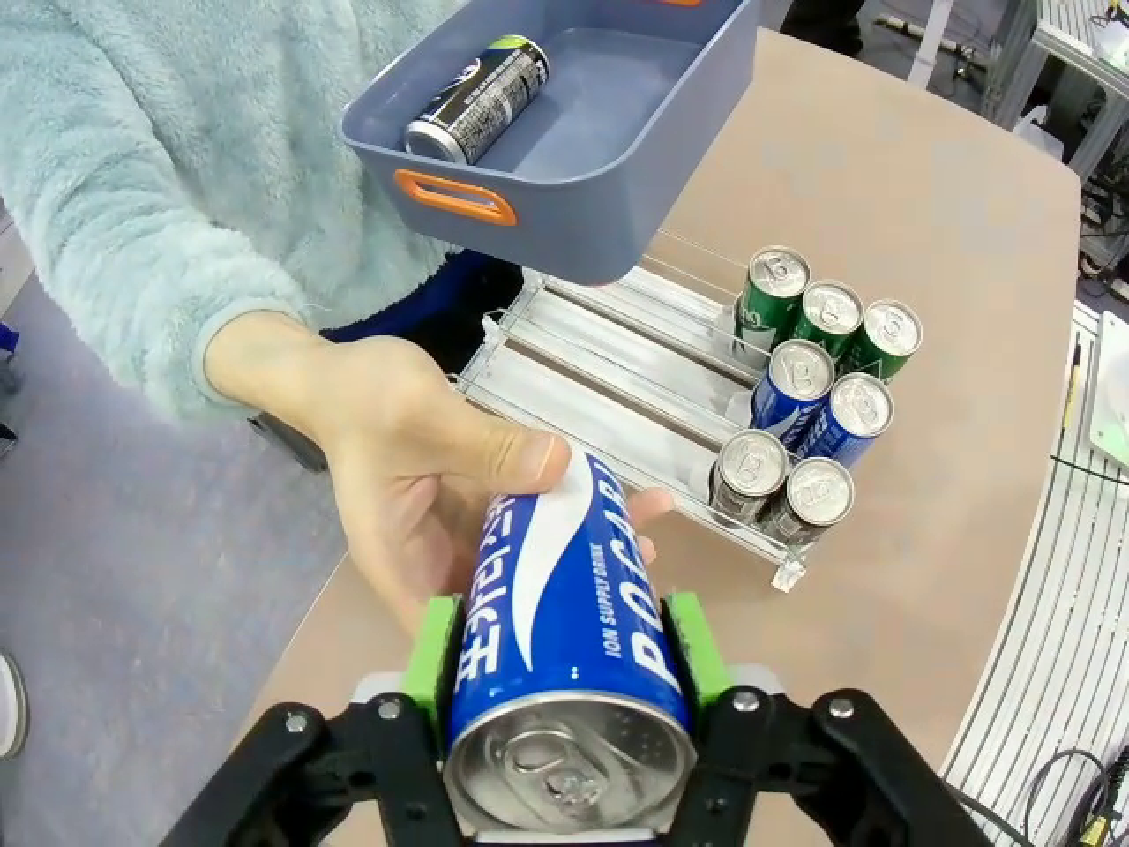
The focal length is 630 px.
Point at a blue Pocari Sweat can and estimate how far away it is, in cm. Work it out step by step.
Pixel: (789, 396)
Endpoints: (765, 378), (819, 405)
Apparent span = √((819 - 765)² + (405 - 378)²) = 60 px
Actual span ≈ 4.6 cm
Distance = focal length × actual span / apparent span = 630 × 4.6 / 60 = 48.3 cm
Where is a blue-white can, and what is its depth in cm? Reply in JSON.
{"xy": [856, 415], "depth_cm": 43.7}
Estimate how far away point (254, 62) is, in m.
0.390
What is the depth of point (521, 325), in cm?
65.2
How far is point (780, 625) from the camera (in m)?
0.523
